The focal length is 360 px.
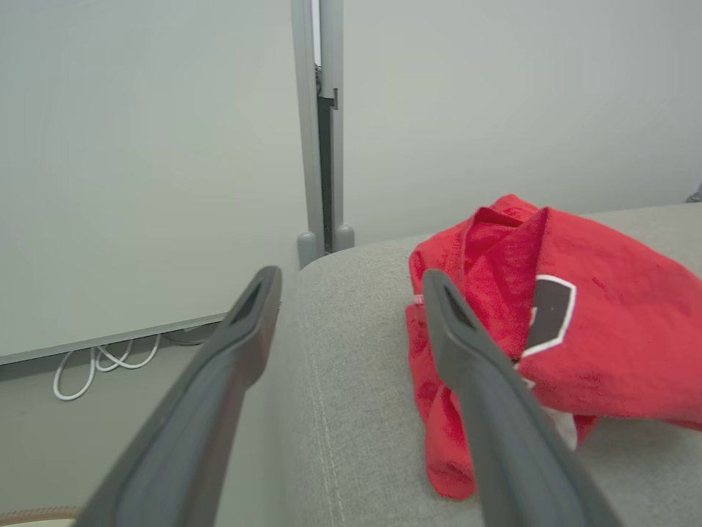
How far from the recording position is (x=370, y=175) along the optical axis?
2.230ft

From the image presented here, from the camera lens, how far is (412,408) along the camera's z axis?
0.25 meters

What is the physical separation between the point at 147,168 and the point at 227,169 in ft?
0.39

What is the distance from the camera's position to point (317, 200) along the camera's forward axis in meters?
0.68

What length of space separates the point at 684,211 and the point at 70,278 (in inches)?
39.58

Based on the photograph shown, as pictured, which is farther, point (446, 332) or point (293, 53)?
point (293, 53)

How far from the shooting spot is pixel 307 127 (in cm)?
59.6

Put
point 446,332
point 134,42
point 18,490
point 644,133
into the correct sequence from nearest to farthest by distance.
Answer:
point 446,332 → point 134,42 → point 18,490 → point 644,133

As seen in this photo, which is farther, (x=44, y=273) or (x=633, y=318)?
(x=44, y=273)

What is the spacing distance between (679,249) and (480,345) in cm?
48.9

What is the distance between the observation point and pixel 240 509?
1.687ft

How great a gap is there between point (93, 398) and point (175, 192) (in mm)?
431

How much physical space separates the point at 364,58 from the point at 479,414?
609mm

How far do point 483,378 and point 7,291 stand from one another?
2.621 ft

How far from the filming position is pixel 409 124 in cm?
64.5

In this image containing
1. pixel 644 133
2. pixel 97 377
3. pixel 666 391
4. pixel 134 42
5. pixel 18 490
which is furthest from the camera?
pixel 644 133

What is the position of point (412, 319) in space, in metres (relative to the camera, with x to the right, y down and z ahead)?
(0.053, 0.049, 0.308)

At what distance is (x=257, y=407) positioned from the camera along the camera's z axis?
2.138 feet

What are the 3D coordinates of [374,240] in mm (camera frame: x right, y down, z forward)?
(48, -49, 764)

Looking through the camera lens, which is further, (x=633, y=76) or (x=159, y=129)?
(x=633, y=76)

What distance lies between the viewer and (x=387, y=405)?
0.26m

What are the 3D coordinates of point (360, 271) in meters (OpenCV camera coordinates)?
(0.011, 0.009, 0.402)

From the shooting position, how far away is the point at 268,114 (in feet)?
1.86
